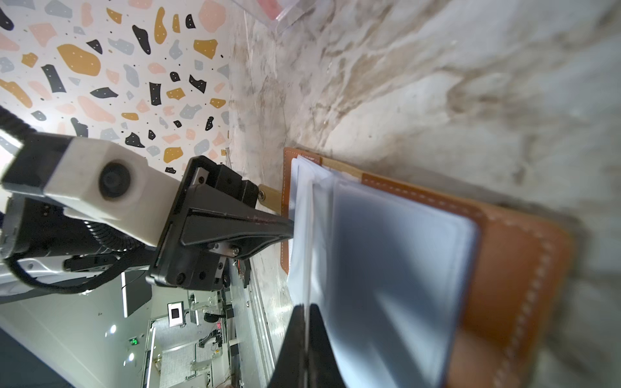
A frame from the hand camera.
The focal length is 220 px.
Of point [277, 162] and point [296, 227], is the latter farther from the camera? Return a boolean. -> False
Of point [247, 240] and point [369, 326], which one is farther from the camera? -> Point [247, 240]
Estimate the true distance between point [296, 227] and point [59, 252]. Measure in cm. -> ~18.1 centimetres
